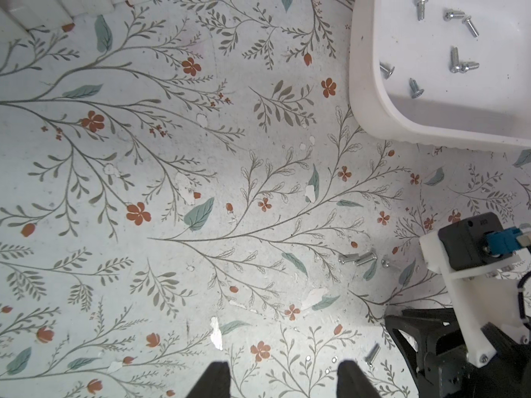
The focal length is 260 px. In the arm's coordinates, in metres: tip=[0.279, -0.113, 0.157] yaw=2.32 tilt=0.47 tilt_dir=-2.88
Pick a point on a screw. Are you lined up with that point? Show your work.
Screw: at (417, 90)
Spot straight below the gripper: (250, 277)
Offset right in the picture ~ 0.171 m
Offset up in the picture ~ 0.173 m
Picture right, in the arm's axes = (cos(yaw), sin(yaw)) = (cos(2.32), sin(2.32)) = (-0.681, 0.732)
Picture up, in the arm's axes = (-sin(yaw), cos(yaw)) = (-0.732, -0.681)
Move = offset right * picture right + offset up * picture up = 0.171 * (-0.681, 0.732) + 0.173 * (-0.732, -0.681) = (-0.243, 0.007) m
Goal = tip + move = (0.279, -0.113) + (-0.243, 0.007) = (0.036, -0.106) m
Distance to move = sqrt((-0.243)**2 + 0.007**2) = 0.243 m
Lined up (within 0.02 m)? 0.243 >= 0.02, so no
